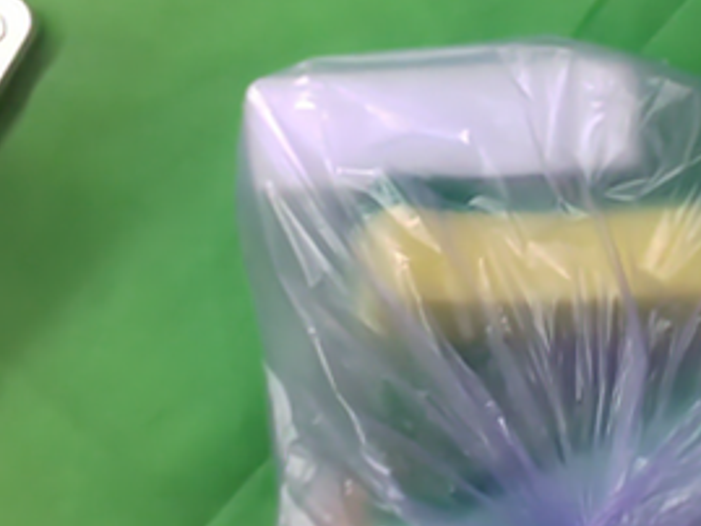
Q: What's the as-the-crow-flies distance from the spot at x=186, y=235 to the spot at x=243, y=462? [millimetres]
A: 73 mm
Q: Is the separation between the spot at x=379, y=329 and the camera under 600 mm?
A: yes
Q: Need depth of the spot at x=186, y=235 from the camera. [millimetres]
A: 383 mm
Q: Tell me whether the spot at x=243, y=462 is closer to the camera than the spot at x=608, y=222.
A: no
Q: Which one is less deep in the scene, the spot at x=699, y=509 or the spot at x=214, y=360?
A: the spot at x=699, y=509
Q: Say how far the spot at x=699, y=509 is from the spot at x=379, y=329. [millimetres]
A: 79 mm
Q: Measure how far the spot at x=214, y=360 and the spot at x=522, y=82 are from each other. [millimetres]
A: 164 mm
